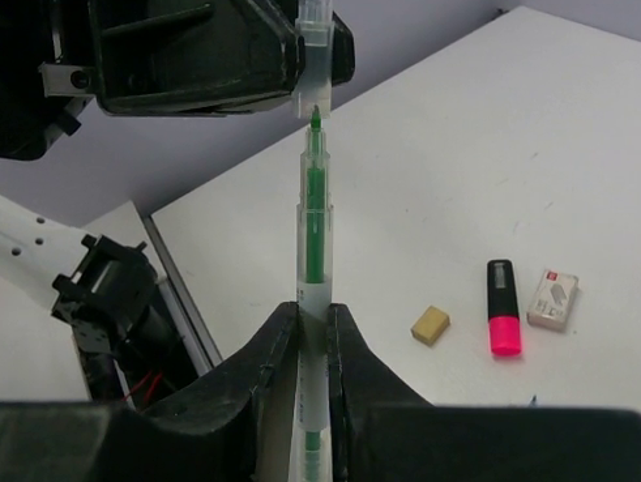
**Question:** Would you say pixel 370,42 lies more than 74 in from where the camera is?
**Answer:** No

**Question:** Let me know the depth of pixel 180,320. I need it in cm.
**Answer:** 58.0 cm

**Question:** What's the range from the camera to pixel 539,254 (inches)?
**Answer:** 20.0 in

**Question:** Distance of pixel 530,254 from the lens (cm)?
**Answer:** 51.1 cm

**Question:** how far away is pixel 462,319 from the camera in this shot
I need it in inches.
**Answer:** 19.0 in

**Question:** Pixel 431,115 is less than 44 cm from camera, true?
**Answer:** No

